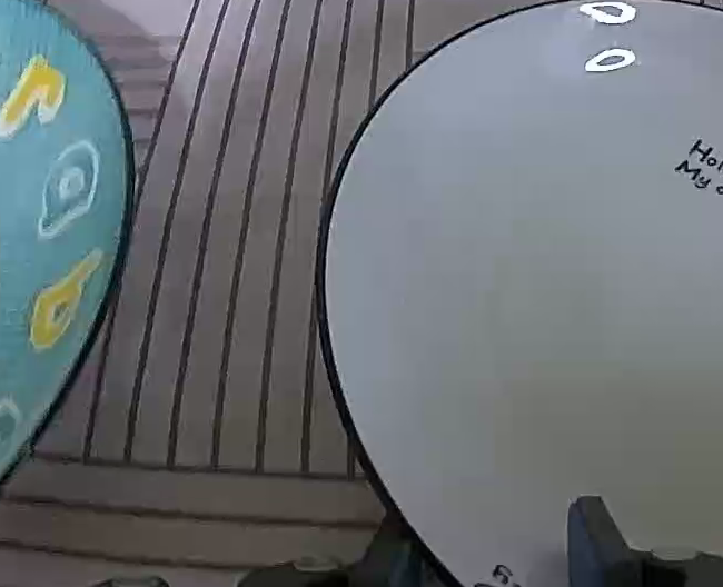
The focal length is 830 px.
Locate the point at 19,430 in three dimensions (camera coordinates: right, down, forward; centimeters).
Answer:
(-7.1, 2.7, 16.1)

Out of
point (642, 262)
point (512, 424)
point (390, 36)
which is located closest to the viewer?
point (512, 424)

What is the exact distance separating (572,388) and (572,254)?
0.031 meters

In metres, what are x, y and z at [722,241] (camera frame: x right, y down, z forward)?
(0.089, -0.014, 0.194)

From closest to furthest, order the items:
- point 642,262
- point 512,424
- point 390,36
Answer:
point 512,424 < point 642,262 < point 390,36

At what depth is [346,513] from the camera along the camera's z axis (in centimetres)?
18.2

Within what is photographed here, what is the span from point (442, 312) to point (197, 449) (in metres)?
0.070

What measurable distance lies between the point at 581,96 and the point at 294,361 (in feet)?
0.312

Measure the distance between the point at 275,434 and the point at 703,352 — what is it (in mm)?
102

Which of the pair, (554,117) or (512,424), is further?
(554,117)

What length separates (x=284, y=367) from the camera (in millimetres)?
204

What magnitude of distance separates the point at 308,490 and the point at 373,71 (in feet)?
0.460

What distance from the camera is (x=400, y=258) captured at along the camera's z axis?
16.3cm

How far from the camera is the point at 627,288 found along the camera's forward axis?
184mm

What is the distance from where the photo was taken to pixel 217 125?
247 millimetres

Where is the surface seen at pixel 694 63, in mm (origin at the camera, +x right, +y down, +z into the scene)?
(86, -62, 202)

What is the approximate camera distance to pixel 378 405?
0.484ft

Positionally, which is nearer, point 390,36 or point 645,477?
point 645,477

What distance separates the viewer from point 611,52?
0.198 m

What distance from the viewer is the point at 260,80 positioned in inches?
10.15

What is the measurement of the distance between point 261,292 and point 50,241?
0.058 meters

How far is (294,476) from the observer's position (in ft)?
0.617
